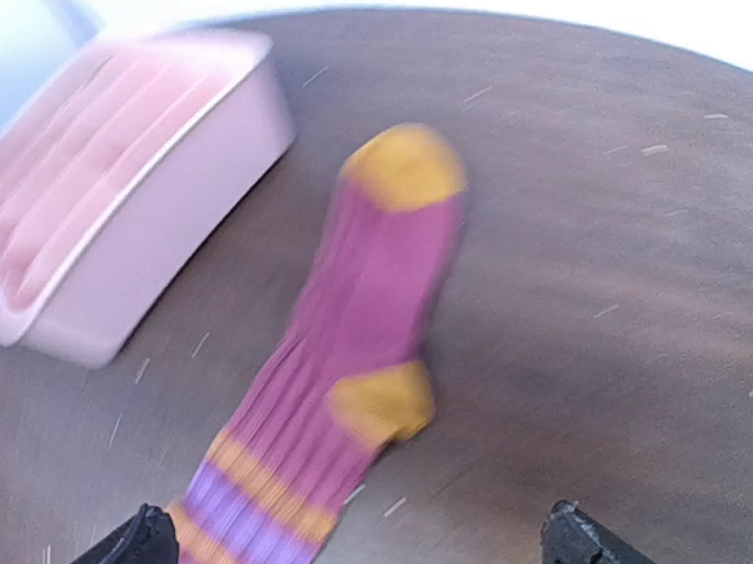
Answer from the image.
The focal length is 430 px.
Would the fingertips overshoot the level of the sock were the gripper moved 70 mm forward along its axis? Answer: No
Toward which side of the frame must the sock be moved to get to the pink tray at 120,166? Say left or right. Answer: left
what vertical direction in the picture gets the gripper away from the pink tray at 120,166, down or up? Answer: down
